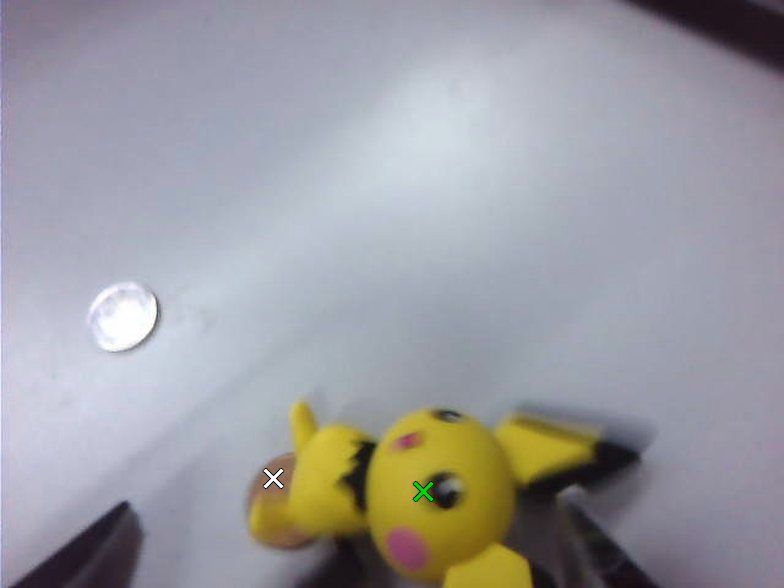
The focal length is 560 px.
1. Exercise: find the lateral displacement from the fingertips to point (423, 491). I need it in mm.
Right: 13mm.
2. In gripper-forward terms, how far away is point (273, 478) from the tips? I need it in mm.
25mm.
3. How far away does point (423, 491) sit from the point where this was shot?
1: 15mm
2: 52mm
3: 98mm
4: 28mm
3
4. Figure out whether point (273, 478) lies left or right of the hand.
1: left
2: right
1
